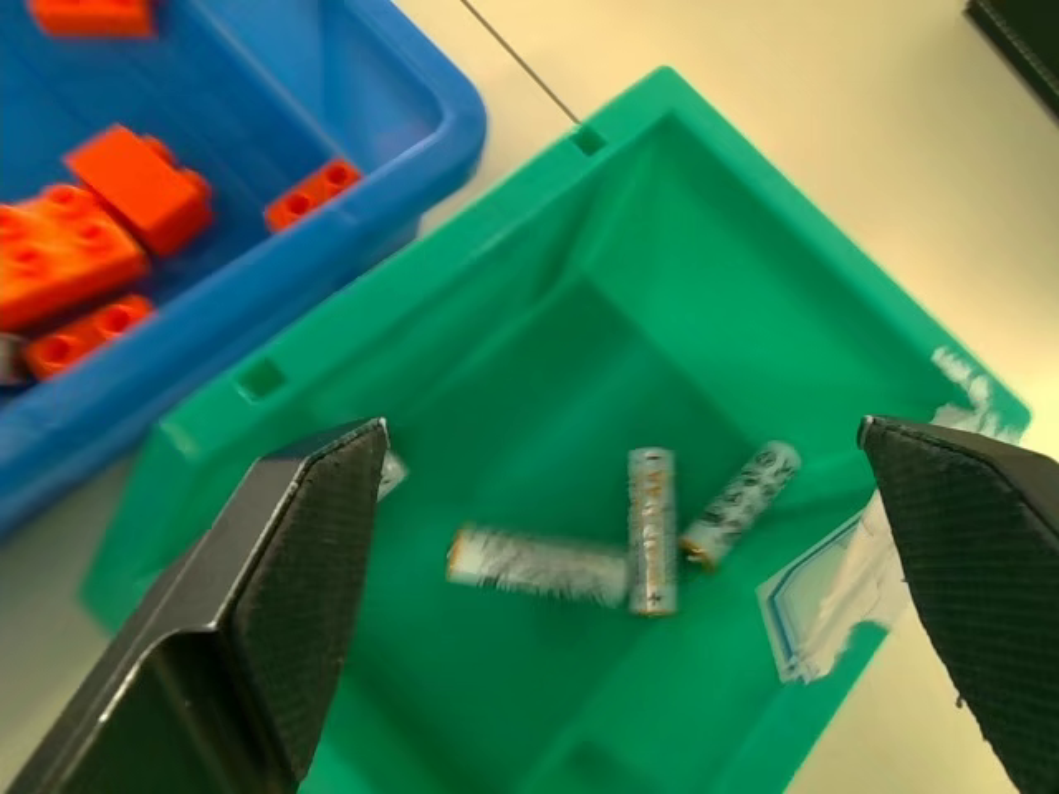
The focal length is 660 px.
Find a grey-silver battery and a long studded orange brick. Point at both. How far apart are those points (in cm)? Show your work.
Grey-silver battery: at (487, 558), depth ≈ 20.7 cm
Long studded orange brick: at (159, 199), depth ≈ 19.6 cm
Offset across the image ≈ 14.9 cm
Depth offset = 20.7 − 19.6 = 1.1 cm
Distance = √(offset across the image² + depth offset²) = √(14.9² + 1.1²) = 14.9 cm
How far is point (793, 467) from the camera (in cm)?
22.9
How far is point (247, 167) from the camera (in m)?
0.221
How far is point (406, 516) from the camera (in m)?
0.208
